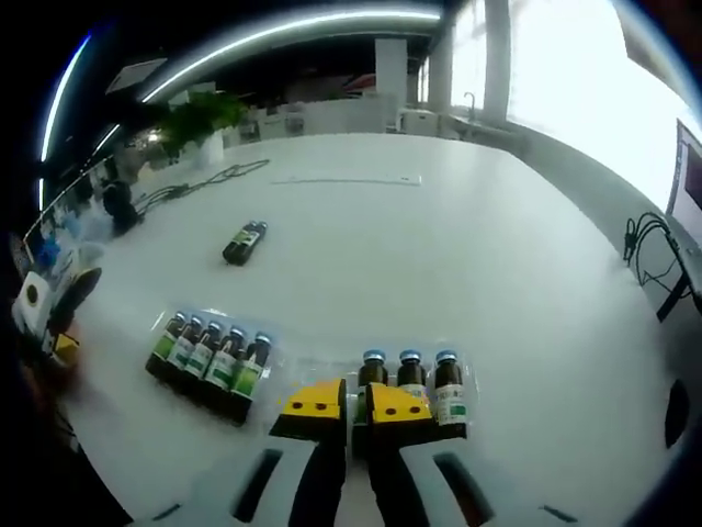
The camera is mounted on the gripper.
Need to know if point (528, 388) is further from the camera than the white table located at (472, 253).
No.
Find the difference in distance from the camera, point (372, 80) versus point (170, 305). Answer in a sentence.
The distance from the camera to point (372, 80) minus the distance to point (170, 305) comes out to 335.9 centimetres.
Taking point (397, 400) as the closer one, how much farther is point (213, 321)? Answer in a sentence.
Relative to point (397, 400), point (213, 321) is further back by 7.4 centimetres.
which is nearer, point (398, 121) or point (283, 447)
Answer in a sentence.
Of point (398, 121) and point (283, 447), the shallower in depth is point (283, 447).
